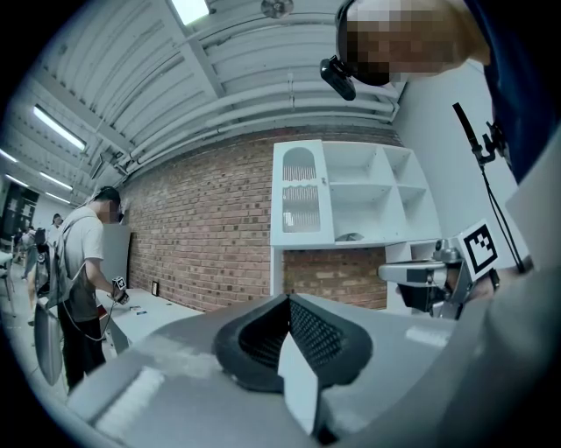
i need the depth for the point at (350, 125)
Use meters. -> It's about 1.139 meters away.
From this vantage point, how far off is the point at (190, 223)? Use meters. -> The camera is 1.092 meters from the point at (190, 223).
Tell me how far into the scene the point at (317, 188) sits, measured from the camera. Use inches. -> Approximately 25.4 inches.
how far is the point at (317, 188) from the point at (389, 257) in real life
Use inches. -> ~24.5 inches
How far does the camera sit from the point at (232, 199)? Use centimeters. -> The depth is 107.1 centimeters.
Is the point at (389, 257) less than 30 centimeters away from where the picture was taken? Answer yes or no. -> No
